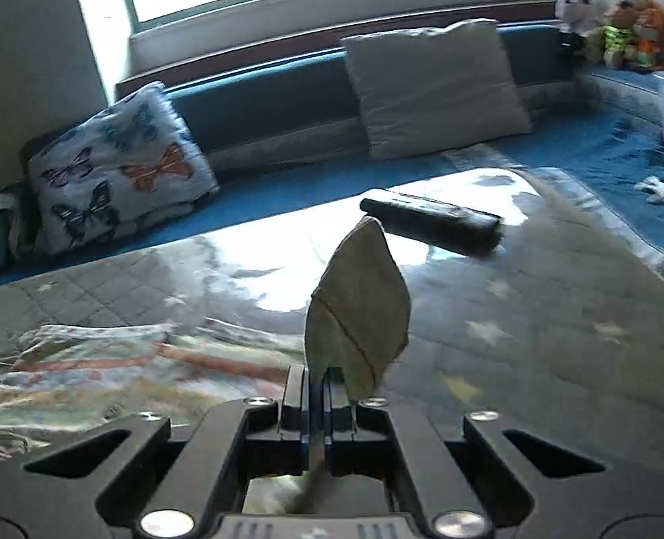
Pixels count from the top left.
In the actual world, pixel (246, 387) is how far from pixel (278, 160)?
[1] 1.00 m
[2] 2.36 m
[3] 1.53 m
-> 3
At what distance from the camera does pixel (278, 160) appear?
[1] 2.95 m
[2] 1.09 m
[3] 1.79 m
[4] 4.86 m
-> 3
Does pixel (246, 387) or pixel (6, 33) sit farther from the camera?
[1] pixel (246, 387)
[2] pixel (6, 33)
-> 2
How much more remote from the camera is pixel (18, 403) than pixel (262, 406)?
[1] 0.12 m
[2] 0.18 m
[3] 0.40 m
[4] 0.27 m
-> 4
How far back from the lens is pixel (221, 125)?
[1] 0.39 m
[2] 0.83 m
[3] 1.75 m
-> 3
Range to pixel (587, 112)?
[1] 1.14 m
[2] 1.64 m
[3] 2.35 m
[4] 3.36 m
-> 2
